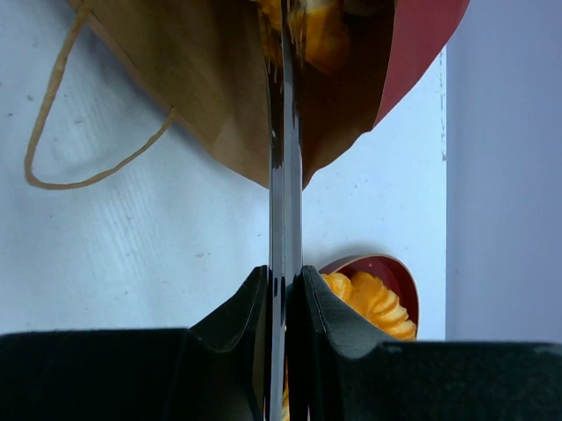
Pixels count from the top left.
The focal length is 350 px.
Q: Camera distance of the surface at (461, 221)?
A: Roughly 23 inches from the viewpoint.
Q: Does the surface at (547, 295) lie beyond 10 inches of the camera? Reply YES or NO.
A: YES
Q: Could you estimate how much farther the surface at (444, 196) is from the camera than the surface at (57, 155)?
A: 13 inches, approximately.
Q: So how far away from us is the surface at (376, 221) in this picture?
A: Roughly 18 inches.
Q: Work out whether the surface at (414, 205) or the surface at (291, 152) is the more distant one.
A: The surface at (414, 205) is farther.
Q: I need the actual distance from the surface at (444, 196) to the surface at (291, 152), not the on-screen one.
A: 20 inches or so.
